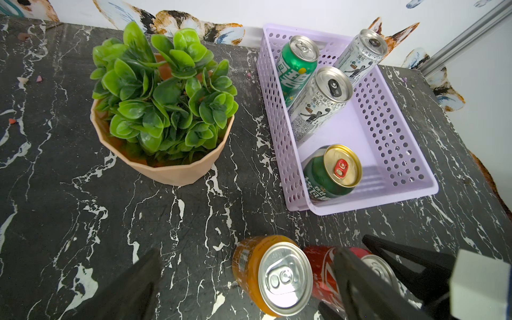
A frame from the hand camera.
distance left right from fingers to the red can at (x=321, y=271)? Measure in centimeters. 8.6 cm to the right.
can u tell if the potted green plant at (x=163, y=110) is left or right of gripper Left.
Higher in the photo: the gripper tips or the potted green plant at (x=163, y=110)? The potted green plant at (x=163, y=110).
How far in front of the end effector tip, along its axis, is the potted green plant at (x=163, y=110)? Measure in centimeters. About 9.6 cm.
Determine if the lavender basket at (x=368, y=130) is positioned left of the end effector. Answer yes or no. No.
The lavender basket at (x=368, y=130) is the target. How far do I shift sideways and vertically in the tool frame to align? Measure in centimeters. 27.1 cm to the right, then 4.7 cm down.
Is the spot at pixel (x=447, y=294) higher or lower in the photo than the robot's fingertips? Lower.
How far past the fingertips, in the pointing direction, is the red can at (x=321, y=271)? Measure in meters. About 0.071 m.
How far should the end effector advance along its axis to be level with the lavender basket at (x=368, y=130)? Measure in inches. About 13.0 in.
